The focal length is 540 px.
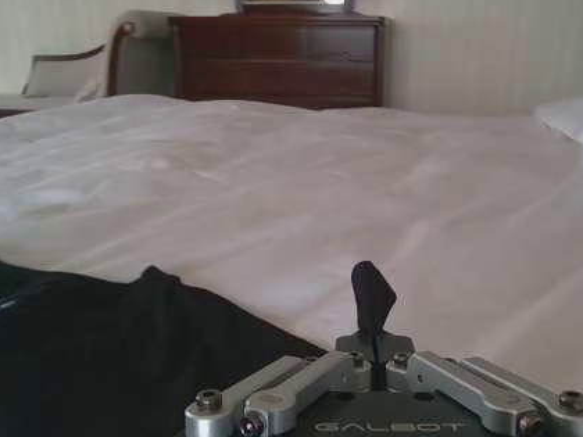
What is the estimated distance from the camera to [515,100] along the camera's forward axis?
3106 millimetres

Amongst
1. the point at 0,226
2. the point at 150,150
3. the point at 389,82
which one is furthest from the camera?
the point at 389,82

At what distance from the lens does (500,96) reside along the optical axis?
312.3cm

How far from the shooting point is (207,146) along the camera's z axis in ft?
2.974

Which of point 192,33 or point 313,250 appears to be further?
point 192,33

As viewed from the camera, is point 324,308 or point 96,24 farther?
point 96,24

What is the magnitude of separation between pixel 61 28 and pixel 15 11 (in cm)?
32.5

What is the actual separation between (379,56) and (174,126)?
6.382ft

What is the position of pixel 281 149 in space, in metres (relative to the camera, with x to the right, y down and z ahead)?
(-0.015, -0.112, 0.885)

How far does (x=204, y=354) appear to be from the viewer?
1.159 feet

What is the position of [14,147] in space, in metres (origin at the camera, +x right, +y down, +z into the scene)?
(-0.462, -0.119, 0.957)

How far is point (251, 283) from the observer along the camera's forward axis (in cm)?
43.8

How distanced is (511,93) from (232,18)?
1649 millimetres

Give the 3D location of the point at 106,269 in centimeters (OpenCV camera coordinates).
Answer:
(-15.2, 4.3, 46.7)

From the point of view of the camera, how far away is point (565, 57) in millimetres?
2963

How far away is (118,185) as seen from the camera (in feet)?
2.298

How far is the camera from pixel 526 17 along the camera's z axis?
9.682 feet

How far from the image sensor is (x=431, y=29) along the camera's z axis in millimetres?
3106

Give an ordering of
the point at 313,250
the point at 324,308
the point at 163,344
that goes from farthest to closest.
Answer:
the point at 313,250 → the point at 324,308 → the point at 163,344

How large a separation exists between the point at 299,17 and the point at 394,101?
0.821 meters

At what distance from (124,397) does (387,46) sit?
124.25 inches

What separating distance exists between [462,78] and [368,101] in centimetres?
71.2

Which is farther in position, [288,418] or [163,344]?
[163,344]
